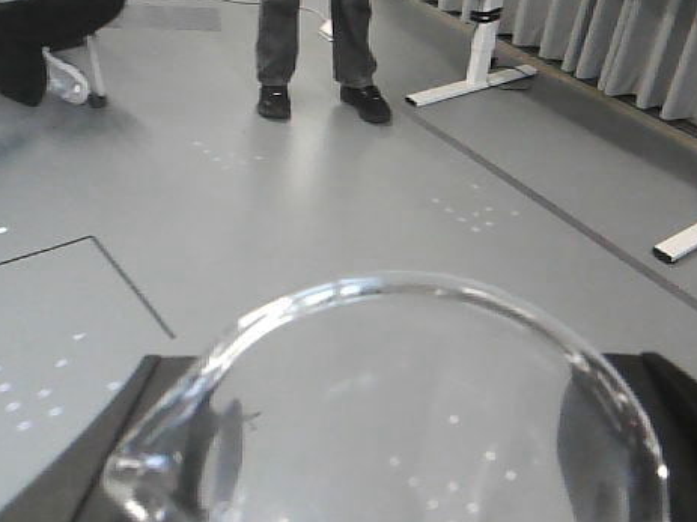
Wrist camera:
Which one is closer up, the spot at (x=175, y=443) or the spot at (x=66, y=220)?
Answer:
The spot at (x=175, y=443)
Would you say the spot at (x=645, y=137) sits under 410cm away from the camera?
Answer:
Yes
what depth is the spot at (x=127, y=470) at
I need it in cm.
Answer:
About 9cm
How far back from the lens is the spot at (x=375, y=110) (cm)?
Answer:
About 241cm
Estimate the camera's range to the spot at (x=222, y=229). I need it in cm.
Answer:
About 188cm
quick q: the spot at (x=654, y=214) under 100cm from the cam?
Answer:
No
How much distance lies between the spot at (x=222, y=229) and the spot at (x=375, y=110), point to point (cm)?
Answer:
About 78cm
